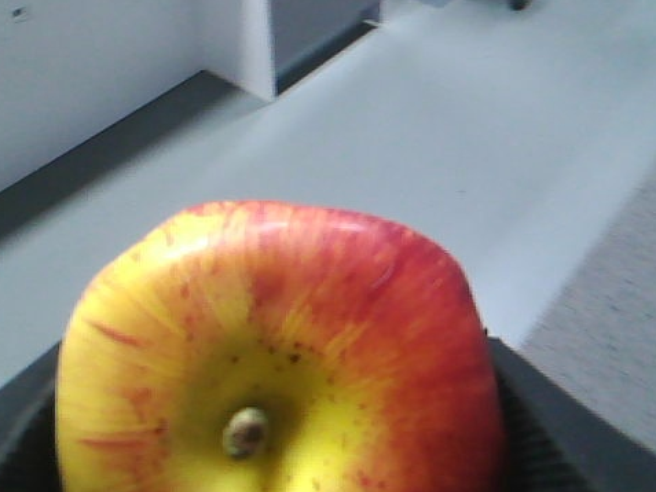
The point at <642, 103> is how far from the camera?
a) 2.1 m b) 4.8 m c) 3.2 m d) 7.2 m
a)
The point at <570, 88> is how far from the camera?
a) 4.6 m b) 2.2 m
b)
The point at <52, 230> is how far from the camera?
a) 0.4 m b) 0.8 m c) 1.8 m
c)
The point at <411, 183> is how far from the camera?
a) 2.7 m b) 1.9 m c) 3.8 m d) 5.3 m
b)
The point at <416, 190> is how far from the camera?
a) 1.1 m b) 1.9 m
b)
